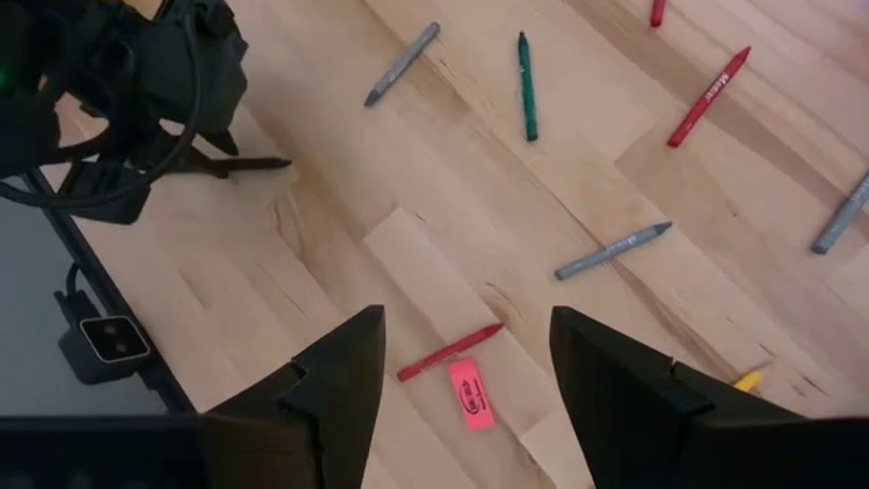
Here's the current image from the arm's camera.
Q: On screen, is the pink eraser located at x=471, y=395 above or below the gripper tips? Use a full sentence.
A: In the picture, the pink eraser located at x=471, y=395 is below the gripper tips.
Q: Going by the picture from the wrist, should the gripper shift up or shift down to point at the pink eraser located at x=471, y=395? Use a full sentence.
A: To point straight at the pink eraser located at x=471, y=395, the robot's hand shifts in its camera picture down.
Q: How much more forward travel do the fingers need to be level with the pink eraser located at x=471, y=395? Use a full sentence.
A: In the gripper's forward direction, the gap from the tips to the pink eraser located at x=471, y=395 measures 166 mm.
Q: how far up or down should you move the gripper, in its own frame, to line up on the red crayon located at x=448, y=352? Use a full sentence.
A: The gripper's vertical error to the red crayon located at x=448, y=352, expressed in its own frame, is 132 mm down.
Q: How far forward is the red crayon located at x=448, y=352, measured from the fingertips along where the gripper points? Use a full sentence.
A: The fingertips would come level with the red crayon located at x=448, y=352 after a forward move of 183 mm.
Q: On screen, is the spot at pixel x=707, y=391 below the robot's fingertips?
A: Yes.
